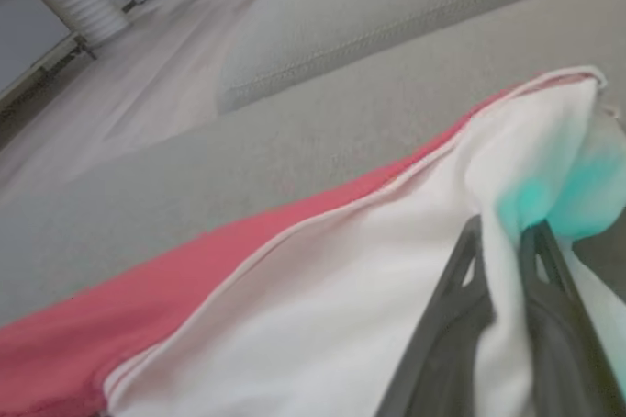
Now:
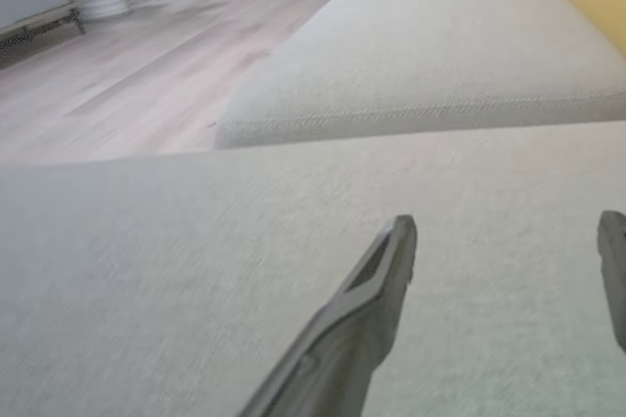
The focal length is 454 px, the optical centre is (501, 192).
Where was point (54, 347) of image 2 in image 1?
hidden
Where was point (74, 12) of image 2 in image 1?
[80, 41]
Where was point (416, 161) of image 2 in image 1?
[410, 66]
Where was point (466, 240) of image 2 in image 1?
hidden
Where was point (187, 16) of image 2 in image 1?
[182, 11]
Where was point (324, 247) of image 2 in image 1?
[317, 189]
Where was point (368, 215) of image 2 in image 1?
[363, 139]
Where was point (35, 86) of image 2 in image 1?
[69, 121]
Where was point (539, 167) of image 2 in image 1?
[558, 30]
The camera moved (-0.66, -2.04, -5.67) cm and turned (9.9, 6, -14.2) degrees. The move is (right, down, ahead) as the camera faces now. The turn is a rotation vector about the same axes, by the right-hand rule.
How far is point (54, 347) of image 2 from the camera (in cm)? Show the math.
Match in image 1: hidden, so can't triangulate
Estimated depth ≈ 19.6 cm
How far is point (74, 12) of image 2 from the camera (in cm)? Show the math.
Match in image 1: (80, 41)
Lens distortion: too large to triangulate
Estimated depth ≈ 230.0 cm
